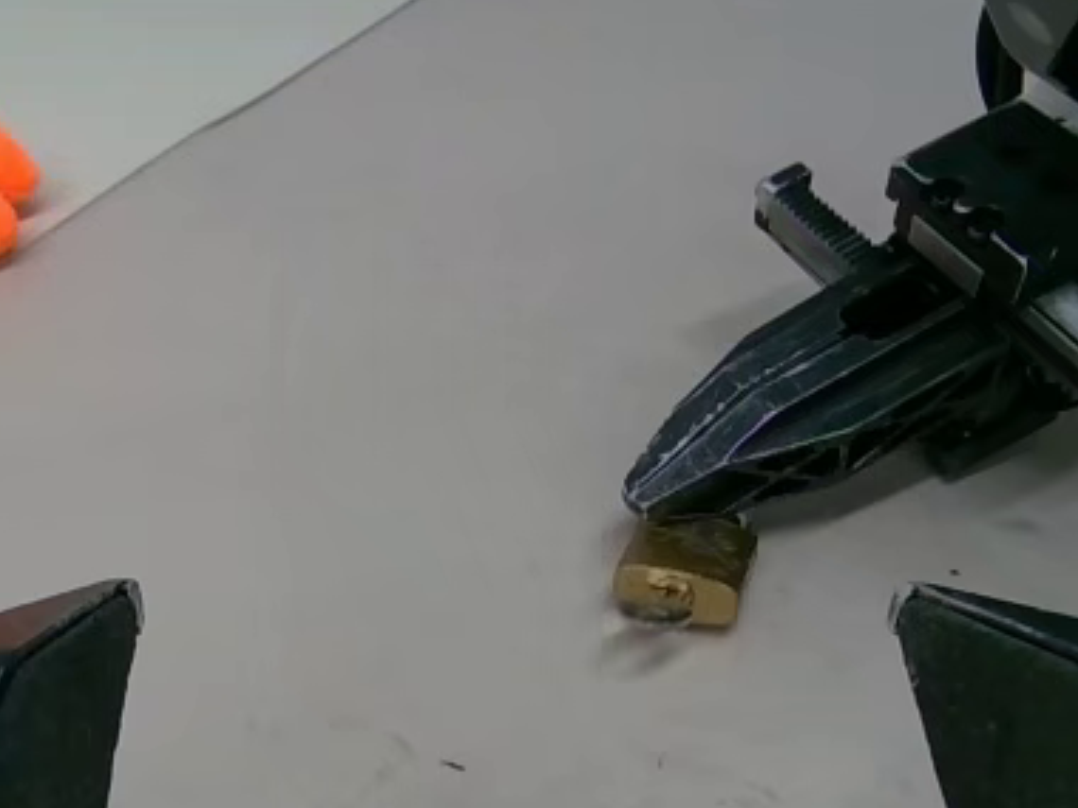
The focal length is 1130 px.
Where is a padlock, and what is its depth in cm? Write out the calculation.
Location: (685, 568)
Edges: (620, 559), (744, 577)
Size in pixels = sqrt((744 - 620)^2 + (577 - 559)^2) = 125 px
True size: about 2.3 cm
Distance from the camera = focal length * true size / size in pixels = 1130 * 2.3 / 125 = 20.8 cm
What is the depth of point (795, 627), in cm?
21.1
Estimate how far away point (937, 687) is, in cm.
9.5
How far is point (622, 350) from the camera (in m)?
0.284
